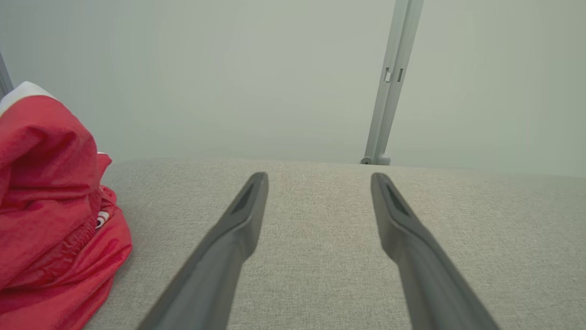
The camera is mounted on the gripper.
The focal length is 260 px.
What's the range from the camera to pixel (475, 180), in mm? 443 mm
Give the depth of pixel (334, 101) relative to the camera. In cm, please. 69.7 cm
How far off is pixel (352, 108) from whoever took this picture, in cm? 70.7 cm
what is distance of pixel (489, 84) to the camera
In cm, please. 67.9 cm
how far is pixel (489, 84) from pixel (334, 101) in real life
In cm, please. 43.8 cm
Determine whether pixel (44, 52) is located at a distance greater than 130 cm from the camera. No
